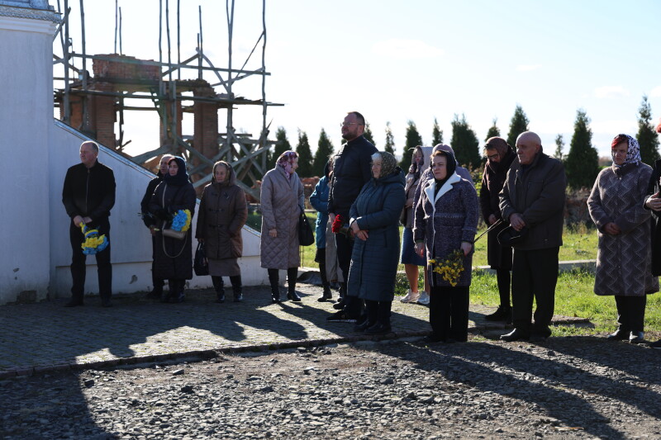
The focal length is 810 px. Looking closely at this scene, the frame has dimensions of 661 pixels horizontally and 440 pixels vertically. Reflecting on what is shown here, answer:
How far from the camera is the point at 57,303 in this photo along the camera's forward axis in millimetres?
9828

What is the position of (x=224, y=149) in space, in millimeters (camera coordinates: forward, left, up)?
(23234, 3062, 2049)

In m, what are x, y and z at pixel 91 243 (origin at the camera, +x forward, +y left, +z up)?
(9.43, 2.80, -0.28)

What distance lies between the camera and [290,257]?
32.3ft

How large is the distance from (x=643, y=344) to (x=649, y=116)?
23.7 meters

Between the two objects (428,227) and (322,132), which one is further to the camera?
(322,132)

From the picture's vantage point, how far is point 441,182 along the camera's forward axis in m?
7.24

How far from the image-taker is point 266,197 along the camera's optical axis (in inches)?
384

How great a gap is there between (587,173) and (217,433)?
86.3ft

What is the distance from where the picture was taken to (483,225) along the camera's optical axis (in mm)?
23125

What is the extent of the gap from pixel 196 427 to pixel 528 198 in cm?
390

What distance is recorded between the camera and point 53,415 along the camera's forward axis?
4.77 meters

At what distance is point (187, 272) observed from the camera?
10.2 m

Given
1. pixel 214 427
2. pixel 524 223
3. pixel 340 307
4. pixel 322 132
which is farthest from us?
pixel 322 132

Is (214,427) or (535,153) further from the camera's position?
(535,153)

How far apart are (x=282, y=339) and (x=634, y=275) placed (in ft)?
10.6

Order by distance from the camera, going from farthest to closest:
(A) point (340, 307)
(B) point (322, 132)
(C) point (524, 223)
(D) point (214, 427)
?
(B) point (322, 132) > (A) point (340, 307) > (C) point (524, 223) > (D) point (214, 427)

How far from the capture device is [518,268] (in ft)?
24.2

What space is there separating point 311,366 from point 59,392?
188 cm

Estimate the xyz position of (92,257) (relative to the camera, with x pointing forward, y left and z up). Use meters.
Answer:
(10.55, 3.12, -0.50)

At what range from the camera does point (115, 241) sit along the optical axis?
10727 mm

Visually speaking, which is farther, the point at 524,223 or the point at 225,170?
the point at 225,170

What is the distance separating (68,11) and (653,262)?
16.0 m
